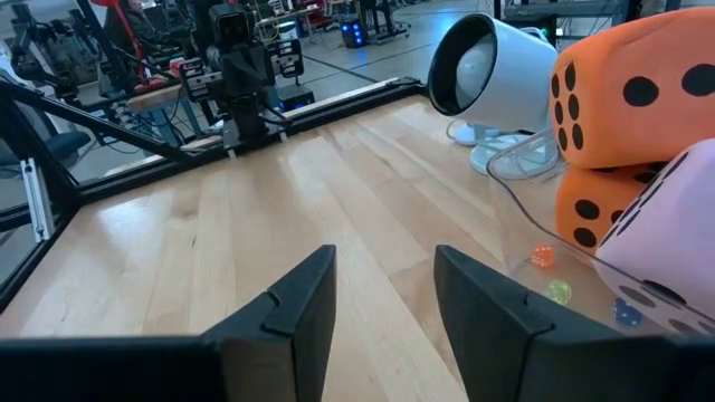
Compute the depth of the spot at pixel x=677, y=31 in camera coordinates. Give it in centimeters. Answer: 19.3 centimeters.
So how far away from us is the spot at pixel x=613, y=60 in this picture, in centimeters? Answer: 20.4 centimeters.
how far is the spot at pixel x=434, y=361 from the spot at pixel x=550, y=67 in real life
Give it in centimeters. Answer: 31.3 centimeters.
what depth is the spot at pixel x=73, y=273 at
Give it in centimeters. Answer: 48.2 centimeters.
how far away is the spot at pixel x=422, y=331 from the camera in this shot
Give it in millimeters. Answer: 282 millimeters.
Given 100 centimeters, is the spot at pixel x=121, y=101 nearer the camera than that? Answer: No.
